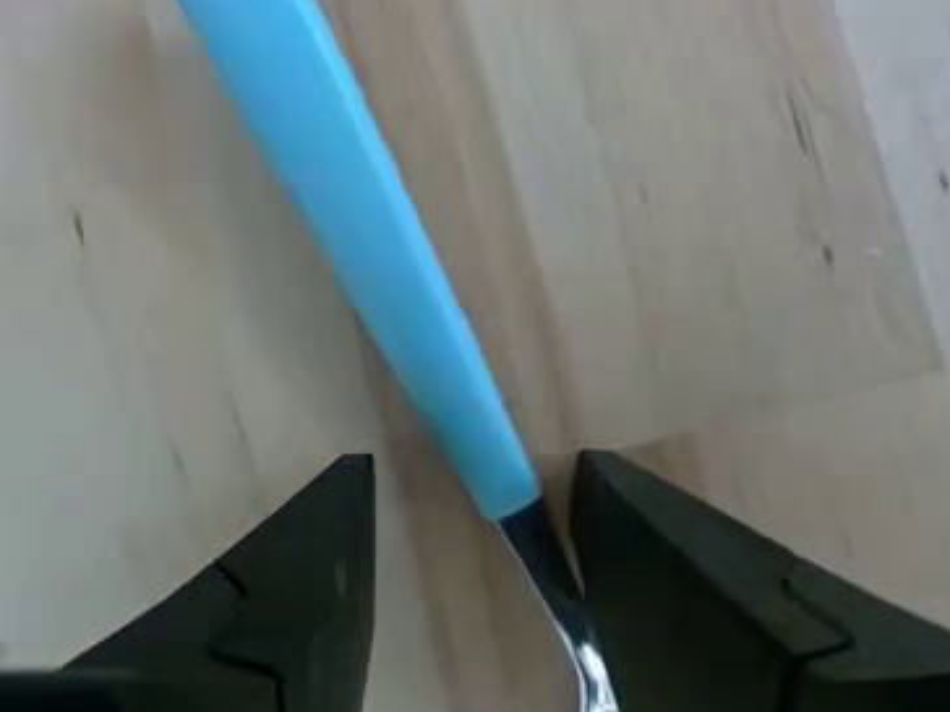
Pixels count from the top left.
1. Relative to the TCP, is the spoon @ <364, 256> off to the right?
No
2. In the camera on the hand, the spoon @ <364, 256> is how much up or down from the gripper center line? I need it in cm.
Up 3.2 centimetres
